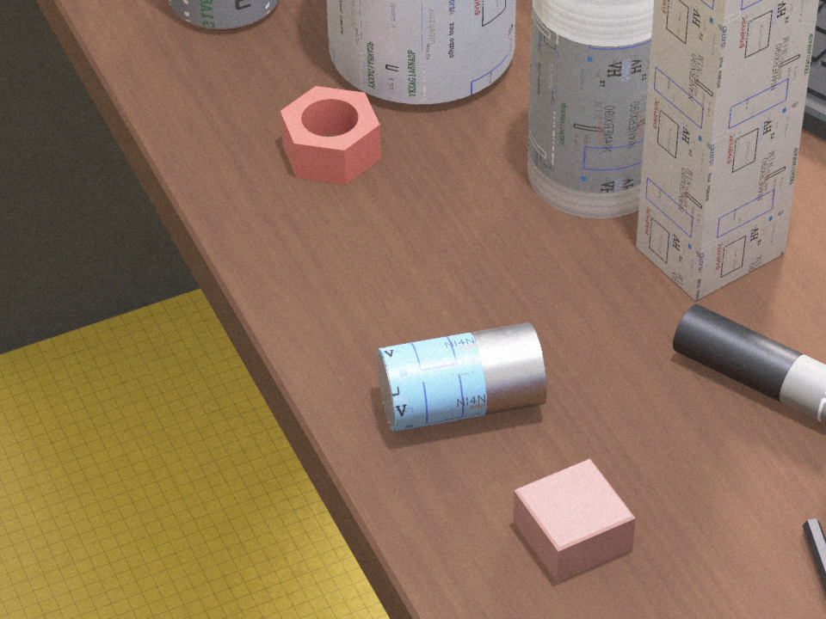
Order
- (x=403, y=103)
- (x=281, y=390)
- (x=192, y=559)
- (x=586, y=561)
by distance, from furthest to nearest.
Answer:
(x=192, y=559) → (x=403, y=103) → (x=281, y=390) → (x=586, y=561)

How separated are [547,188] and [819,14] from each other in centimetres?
16.5

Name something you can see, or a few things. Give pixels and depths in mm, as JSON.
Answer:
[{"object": "nut", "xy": [330, 119], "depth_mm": 1074}]

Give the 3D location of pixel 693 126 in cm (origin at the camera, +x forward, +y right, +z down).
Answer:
(94.7, 10.9, -7.1)

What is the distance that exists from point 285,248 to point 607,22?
0.171 m

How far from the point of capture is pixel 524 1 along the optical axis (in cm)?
114.4

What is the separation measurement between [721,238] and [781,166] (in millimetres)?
38

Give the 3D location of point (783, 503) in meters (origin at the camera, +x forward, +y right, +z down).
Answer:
(0.929, 0.141, 0.074)

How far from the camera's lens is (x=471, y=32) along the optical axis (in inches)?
41.84

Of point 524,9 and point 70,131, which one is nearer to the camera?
point 524,9

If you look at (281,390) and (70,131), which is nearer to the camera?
(281,390)

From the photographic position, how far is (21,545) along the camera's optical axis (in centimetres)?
174.3

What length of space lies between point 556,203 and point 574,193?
0.013m

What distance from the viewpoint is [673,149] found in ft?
3.173

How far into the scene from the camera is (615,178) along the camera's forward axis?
40.32 inches

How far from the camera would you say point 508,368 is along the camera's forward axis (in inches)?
37.04

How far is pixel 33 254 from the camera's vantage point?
1.821 metres

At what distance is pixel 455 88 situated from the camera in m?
1.081
